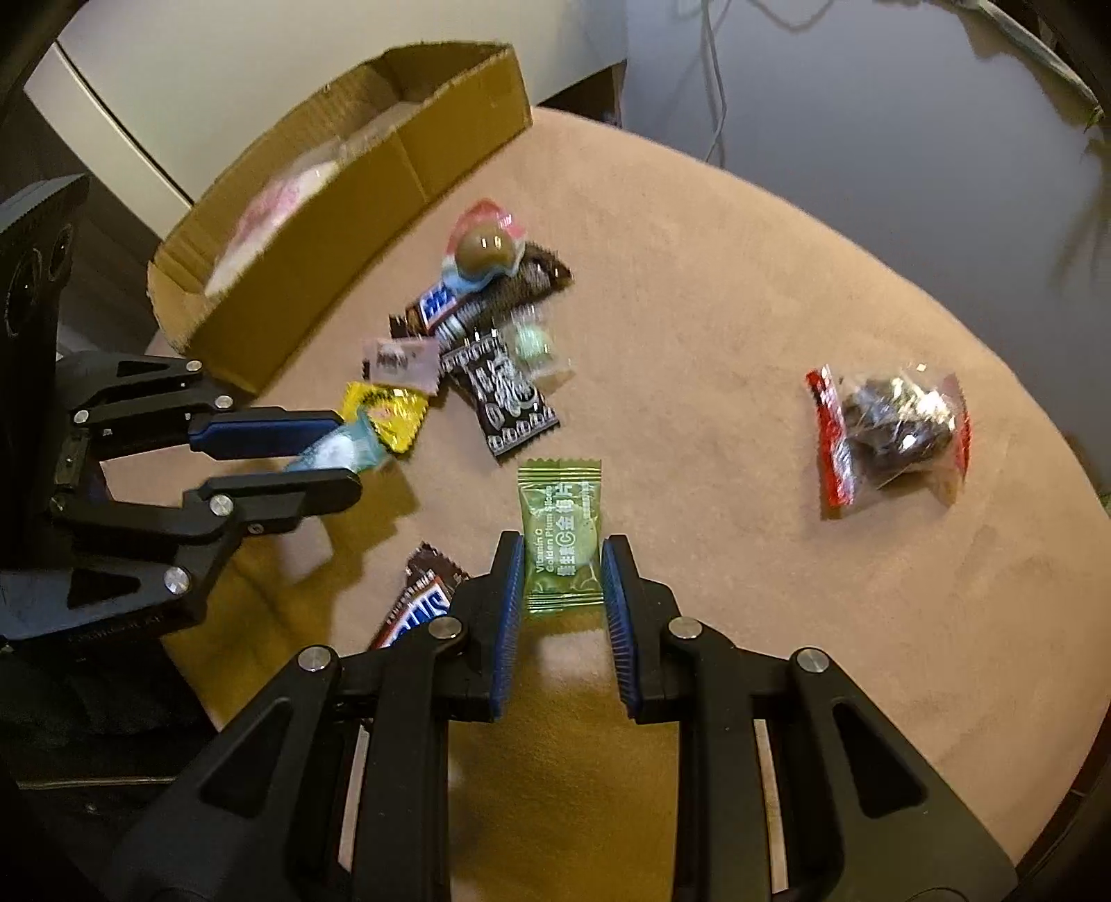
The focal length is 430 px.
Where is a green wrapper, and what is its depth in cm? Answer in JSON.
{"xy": [561, 492], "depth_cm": 12.2}
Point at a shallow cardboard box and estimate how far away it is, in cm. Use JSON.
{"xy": [445, 105], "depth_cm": 16.6}
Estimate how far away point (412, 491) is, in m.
0.162
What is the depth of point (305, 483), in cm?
11.3
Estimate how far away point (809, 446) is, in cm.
14.4
